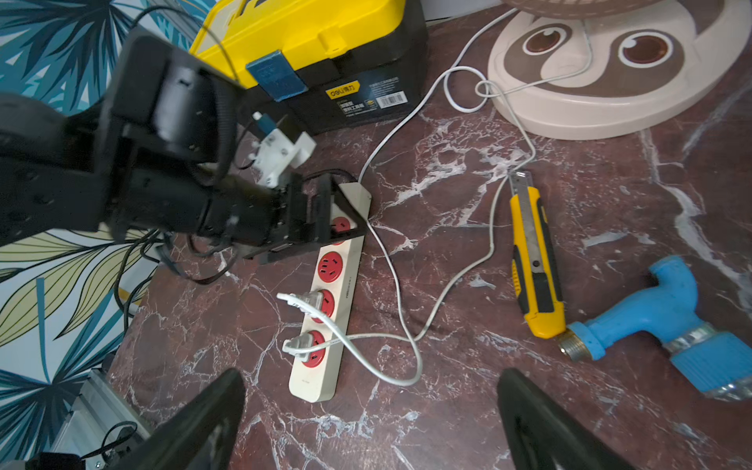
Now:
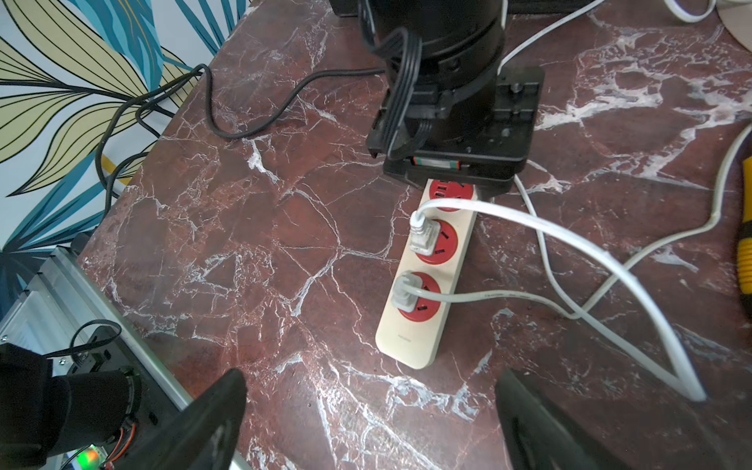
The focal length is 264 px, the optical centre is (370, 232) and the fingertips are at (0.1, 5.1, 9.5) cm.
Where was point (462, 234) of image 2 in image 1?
[337, 298]
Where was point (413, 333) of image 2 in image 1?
[310, 377]
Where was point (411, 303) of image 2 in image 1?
[304, 355]
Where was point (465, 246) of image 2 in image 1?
[345, 304]
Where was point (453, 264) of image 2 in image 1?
[332, 321]
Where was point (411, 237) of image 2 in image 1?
[304, 311]
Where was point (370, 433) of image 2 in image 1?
[308, 466]
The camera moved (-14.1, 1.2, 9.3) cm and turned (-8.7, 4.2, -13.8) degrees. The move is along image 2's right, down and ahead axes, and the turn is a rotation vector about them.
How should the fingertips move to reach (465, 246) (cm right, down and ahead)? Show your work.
Match in image 1: (345, 304)
Lens distortion: small
Corrected for the turn = (345, 304) rotated by (8.7, -4.2, 13.8) degrees = (315, 253)
Disparity in x = 315 - 465 = -150 px
Pixels from centre = 315 - 370 = -55 px
Depth = (focal length × move right - pixels from centre × move ahead) / disparity = (264 × (-14.1) - (-55) × 9.3) / (-150) = (-3722.4 - (-511.5)) / (-150) = -3210.9 / (-150) = 21.4 cm
Right of the camera = (x - centre x) × depth / focal length = (465 - 370) × 21.4 / 264 = 7.7 cm
Down from the camera = (y - centre y) × depth / focal length = (246 - 232) × 21.4 / 264 = 1.1 cm
Offset = (right, down, depth) - fingertips = (7.7, 1.1, 21.4) - (0.1, 5.1, 9.5) = (7.6, -4.0, 11.9) cm
Between the fingers? no
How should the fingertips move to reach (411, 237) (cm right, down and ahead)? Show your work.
Match in image 1: (304, 311)
Lens distortion: small
Corrected for the turn = (304, 311) rotated by (8.7, -4.2, 13.8) degrees = (273, 251)
Disparity in x = 273 - 411 = -138 px
Pixels from centre = 273 - 370 = -97 px
Depth = (focal length × move right - pixels from centre × move ahead) / disparity = (264 × (-14.1) - (-97) × 9.3) / (-138) = (-3722.4 - (-902.1)) / (-138) = -2820.3 / (-138) = 20.4 cm
Right of the camera = (x - centre x) × depth / focal length = (411 - 370) × 20.4 / 264 = 3.2 cm
Down from the camera = (y - centre y) × depth / focal length = (237 - 232) × 20.4 / 264 = 0.4 cm
Offset = (right, down, depth) - fingertips = (3.2, 0.4, 20.4) - (0.1, 5.1, 9.5) = (3.1, -4.7, 10.9) cm
Between the fingers? no
